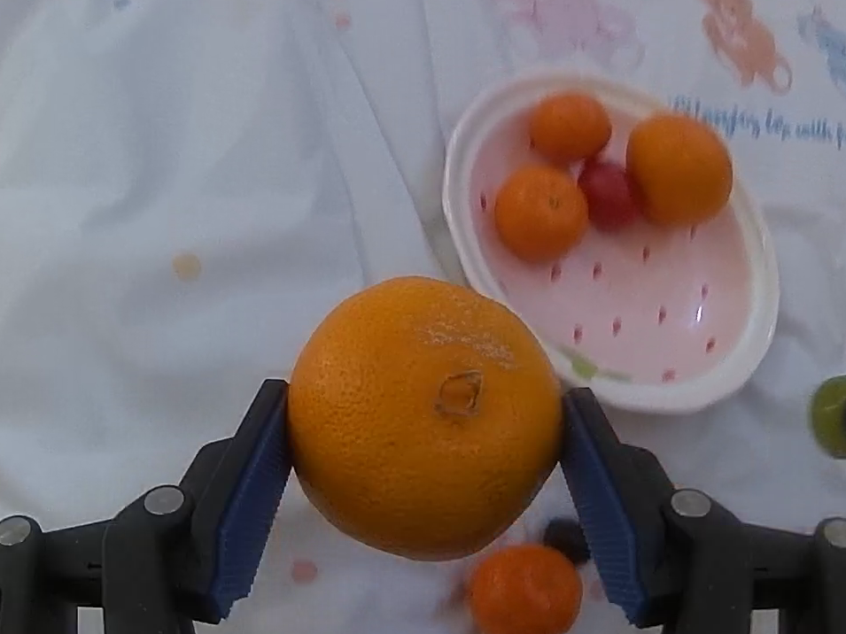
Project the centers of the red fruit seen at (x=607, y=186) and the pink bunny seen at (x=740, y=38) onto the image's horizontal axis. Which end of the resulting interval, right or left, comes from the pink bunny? Right
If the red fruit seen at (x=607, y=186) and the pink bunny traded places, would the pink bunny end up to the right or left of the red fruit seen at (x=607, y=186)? Left
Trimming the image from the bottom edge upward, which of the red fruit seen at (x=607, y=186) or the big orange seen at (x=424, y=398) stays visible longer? The red fruit
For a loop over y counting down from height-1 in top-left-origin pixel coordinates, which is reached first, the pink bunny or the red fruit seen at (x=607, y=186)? The red fruit
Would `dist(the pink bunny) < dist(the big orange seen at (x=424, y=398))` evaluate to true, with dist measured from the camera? No
